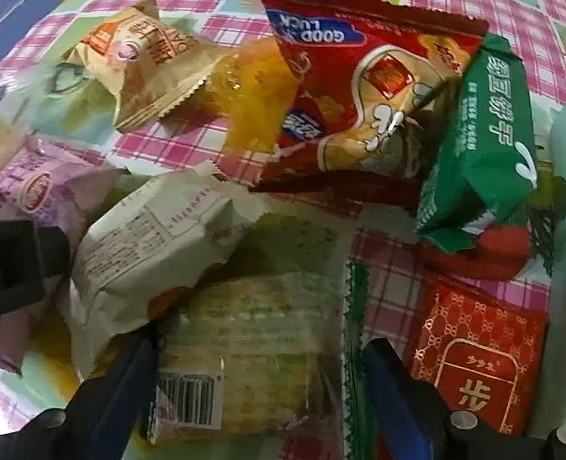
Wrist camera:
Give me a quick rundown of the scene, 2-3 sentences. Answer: Assorted wrapped snack packets are scattered over a pink checked cloth. Their wrappers include red, green, beige, purple and clear ones. Dark gripper parts show along the left and bottom edges.
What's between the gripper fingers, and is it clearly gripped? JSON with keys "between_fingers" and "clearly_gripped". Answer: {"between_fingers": "clear packet with green edging", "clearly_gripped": false}
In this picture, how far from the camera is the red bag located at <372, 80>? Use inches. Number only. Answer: 3.9
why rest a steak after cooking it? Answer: Resting lets the juices settle back through the meat, so less runs out when you cut it.
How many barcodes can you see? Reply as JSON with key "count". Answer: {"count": 1}
